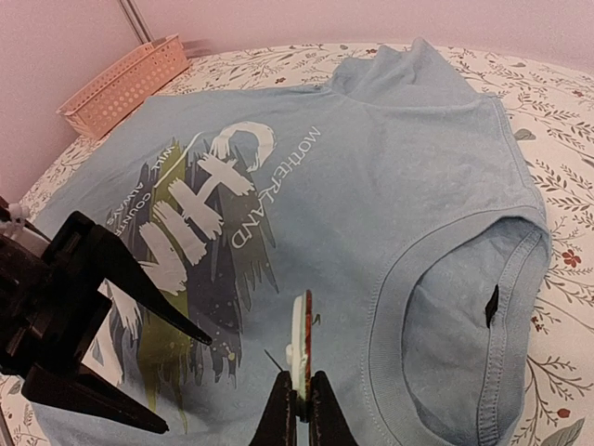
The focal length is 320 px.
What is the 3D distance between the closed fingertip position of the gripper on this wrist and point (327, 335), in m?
0.091

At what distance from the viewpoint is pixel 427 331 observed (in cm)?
16.3

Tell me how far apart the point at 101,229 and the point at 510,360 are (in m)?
0.230

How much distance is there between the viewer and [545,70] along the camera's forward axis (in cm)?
29.4

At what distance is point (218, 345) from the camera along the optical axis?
197 millimetres

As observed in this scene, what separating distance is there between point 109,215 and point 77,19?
62.3 centimetres

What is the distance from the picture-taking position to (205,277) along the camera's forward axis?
0.776 feet

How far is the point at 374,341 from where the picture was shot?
17.1 cm

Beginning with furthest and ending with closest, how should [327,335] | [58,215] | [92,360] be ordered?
1. [58,215]
2. [92,360]
3. [327,335]

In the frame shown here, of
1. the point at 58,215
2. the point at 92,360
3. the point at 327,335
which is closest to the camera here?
the point at 327,335

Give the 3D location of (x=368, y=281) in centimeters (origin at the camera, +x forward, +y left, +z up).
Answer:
(19.7, -4.4, -3.8)

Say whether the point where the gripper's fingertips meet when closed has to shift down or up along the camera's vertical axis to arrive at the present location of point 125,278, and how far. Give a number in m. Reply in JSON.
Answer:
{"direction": "up", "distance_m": 0.024}

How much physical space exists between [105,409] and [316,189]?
218 millimetres

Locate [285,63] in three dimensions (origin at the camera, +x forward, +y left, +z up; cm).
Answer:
(47.0, 2.1, 25.5)

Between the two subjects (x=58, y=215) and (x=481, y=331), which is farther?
(x=58, y=215)

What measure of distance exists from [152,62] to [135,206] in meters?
0.401

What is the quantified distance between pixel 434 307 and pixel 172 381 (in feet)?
0.584

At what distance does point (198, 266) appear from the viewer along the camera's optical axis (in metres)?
0.246

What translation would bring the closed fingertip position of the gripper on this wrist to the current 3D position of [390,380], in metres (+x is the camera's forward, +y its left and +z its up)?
(0.060, -0.049, -0.034)

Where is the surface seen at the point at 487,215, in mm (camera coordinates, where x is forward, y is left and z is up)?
(198, -134, 4)

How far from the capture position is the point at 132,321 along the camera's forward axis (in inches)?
8.97

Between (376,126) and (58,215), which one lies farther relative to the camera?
(58,215)

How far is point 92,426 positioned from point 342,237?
0.245 meters

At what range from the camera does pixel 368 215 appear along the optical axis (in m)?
0.231

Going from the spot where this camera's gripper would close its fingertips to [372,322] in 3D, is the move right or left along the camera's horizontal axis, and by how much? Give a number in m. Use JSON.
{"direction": "right", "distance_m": 0.043}

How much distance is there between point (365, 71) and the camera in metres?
0.376
